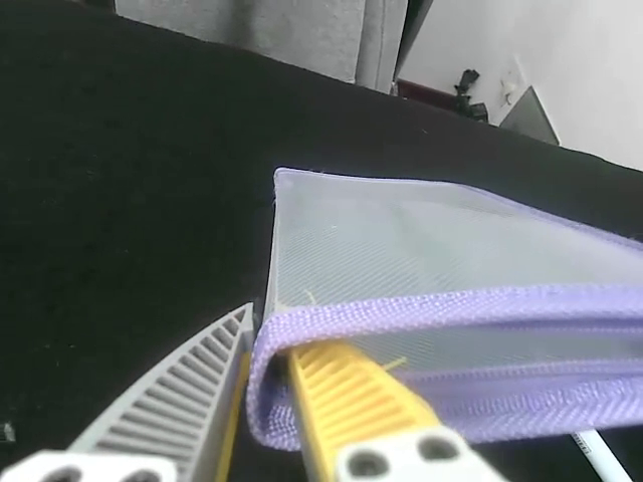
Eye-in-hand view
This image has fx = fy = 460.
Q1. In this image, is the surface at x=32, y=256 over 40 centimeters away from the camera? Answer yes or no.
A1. no

